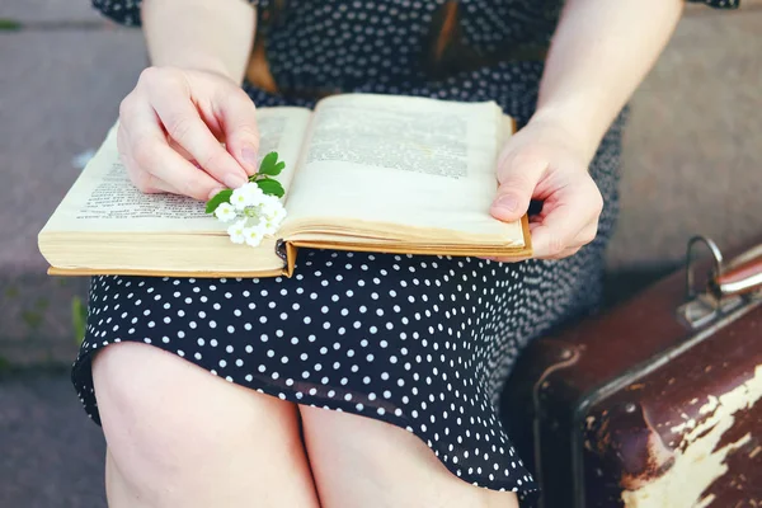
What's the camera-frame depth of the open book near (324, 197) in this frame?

24.5 inches

